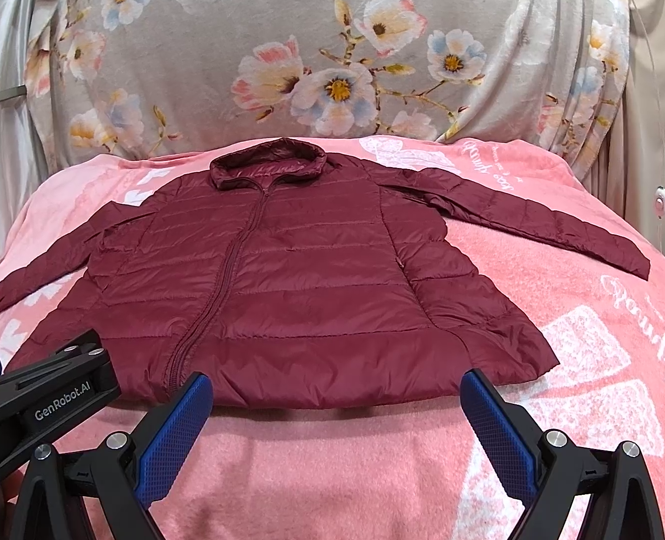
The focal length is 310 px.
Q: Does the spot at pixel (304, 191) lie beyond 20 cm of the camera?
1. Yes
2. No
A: 1. Yes
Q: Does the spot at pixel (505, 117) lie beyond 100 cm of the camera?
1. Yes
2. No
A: 2. No
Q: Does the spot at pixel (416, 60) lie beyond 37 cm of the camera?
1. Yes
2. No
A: 1. Yes
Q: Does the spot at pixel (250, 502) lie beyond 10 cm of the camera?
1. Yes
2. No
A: 1. Yes
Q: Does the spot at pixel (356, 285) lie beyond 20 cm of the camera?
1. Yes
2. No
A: 1. Yes
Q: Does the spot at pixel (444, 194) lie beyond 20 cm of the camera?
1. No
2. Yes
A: 2. Yes
